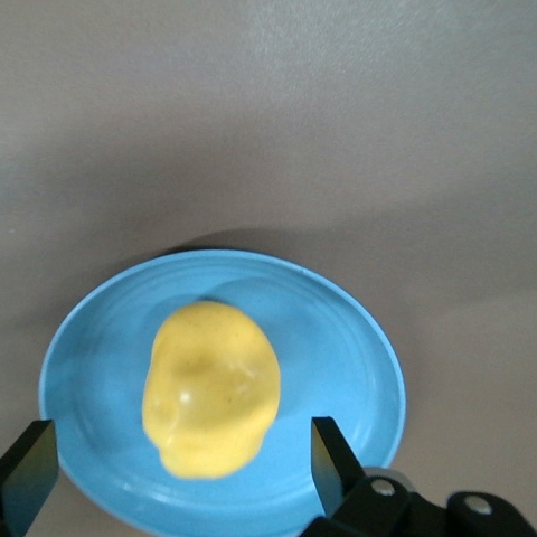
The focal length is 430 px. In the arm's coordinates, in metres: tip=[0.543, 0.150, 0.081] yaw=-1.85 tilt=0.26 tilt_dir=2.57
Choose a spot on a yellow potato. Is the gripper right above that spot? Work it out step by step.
Yellow potato: pixel (212, 396)
Spot straight below the gripper: (194, 374)
Error right in the image ≈ 0.009 m
Error up in the image ≈ -0.009 m
Image right, in the arm's axes = (cos(yaw), sin(yaw)) = (cos(-1.85), sin(-1.85)) = (-0.276, -0.961)
Image up, in the arm's axes = (-sin(yaw), cos(yaw)) = (0.961, -0.276)
Move = error right · image right + error up · image up = 0.009 · (-0.276, -0.961) + (-0.009) · (0.961, -0.276) = (-0.011, -0.006) m
New position = tip + move = (0.543, 0.150) + (-0.011, -0.006) = (0.532, 0.144) m
Distance to move = √((-0.011)² + (-0.006)²) = 0.013 m
Lined up (within 0.02 m)? 0.013 < 0.02, so yes
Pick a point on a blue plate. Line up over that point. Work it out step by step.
Blue plate: pixel (340, 371)
Spot straight below the gripper: (194, 374)
Error right in the image ≈ 0.077 m
Error up in the image ≈ -0.027 m
Image right, in the arm's axes = (cos(yaw), sin(yaw)) = (cos(-1.85), sin(-1.85)) = (-0.276, -0.961)
Image up, in the arm's axes = (-sin(yaw), cos(yaw)) = (0.961, -0.276)
Move = error right · image right + error up · image up = 0.077 · (-0.276, -0.961) + (-0.027) · (0.961, -0.276) = (-0.047, -0.067) m
New position = tip + move = (0.543, 0.150) + (-0.047, -0.067) = (0.496, 0.083) m
Distance to move = √((-0.047)² + (-0.067)²) = 0.082 m
Lined up before moving (within 0.02 m)? 0.082 ≥ 0.02, so no
